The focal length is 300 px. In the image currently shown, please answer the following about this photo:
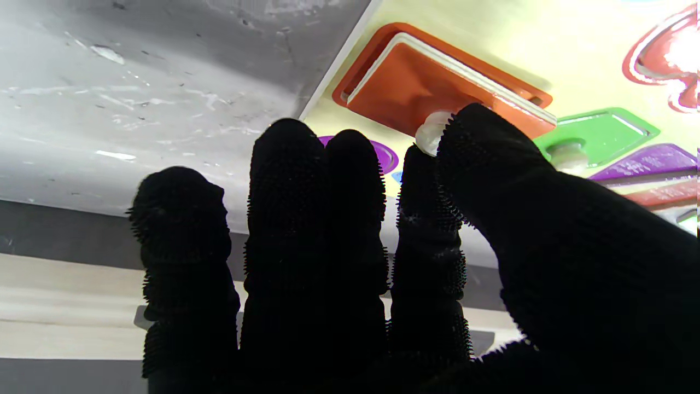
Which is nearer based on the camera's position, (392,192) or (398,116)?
(398,116)

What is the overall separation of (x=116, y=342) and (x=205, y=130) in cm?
33.6

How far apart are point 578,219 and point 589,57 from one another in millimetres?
57

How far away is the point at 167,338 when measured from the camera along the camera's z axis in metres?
0.094

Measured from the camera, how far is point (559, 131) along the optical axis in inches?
4.53

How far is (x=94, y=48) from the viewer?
9.0cm

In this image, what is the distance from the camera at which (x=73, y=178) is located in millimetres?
222

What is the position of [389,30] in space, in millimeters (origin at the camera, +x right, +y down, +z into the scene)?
(11, -44, 76)

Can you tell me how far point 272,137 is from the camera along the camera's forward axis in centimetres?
8.2

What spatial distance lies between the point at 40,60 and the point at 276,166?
92 mm

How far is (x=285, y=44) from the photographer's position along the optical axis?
84 millimetres

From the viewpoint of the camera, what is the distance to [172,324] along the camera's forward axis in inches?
3.75

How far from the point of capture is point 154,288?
95 millimetres

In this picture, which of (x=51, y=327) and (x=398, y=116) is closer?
(x=398, y=116)

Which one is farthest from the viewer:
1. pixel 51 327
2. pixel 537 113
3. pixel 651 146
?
pixel 51 327

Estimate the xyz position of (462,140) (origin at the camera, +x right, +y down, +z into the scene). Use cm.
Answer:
(3.0, -1.5, 7.6)

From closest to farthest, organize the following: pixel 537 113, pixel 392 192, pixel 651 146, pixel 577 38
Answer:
pixel 577 38 < pixel 537 113 < pixel 651 146 < pixel 392 192

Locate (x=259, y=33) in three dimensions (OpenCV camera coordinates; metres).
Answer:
(-0.023, -0.045, 0.081)

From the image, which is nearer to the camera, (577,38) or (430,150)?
(577,38)

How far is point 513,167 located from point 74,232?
43.1 centimetres

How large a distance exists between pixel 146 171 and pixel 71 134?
0.162 ft

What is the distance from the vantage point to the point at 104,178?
0.709ft

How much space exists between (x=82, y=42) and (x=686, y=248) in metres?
0.146
